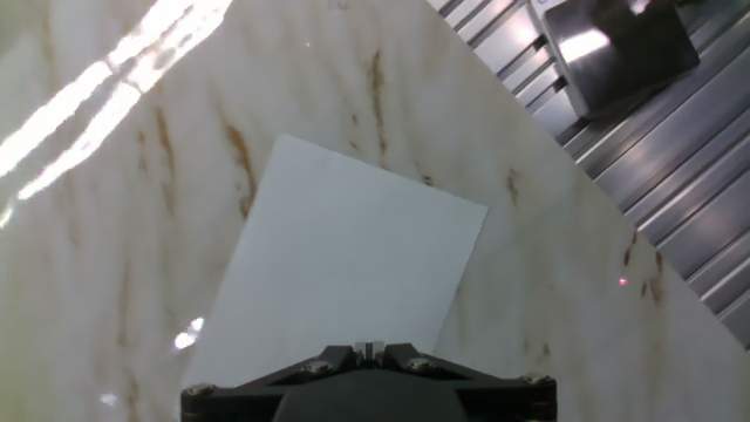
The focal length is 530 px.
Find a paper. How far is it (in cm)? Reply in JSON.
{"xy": [353, 252], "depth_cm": 49.1}
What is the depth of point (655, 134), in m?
0.464
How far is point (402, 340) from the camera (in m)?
0.485
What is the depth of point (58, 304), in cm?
52.7
